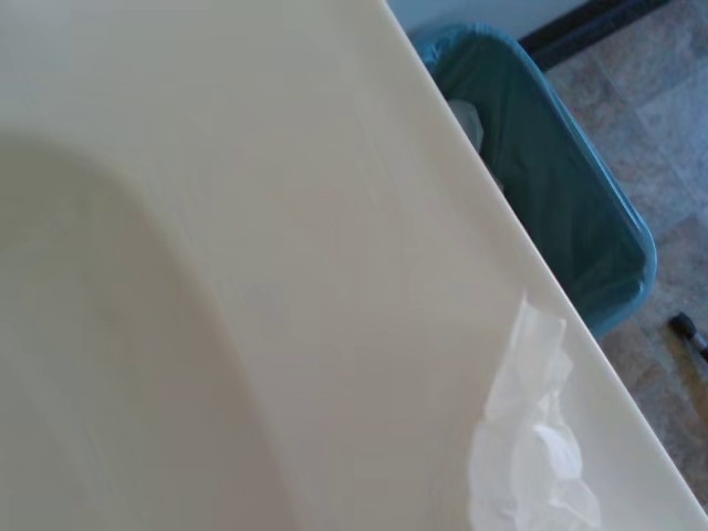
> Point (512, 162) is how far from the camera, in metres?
Approximately 0.834 m.
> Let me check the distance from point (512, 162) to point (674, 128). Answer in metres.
Approximately 0.448 m.
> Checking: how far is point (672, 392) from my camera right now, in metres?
Approximately 1.061 m.
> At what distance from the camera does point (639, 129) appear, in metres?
Approximately 1.112 m.
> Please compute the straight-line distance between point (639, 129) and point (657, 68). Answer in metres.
Approximately 0.115 m.
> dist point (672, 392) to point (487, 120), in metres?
Approximately 0.560 m.
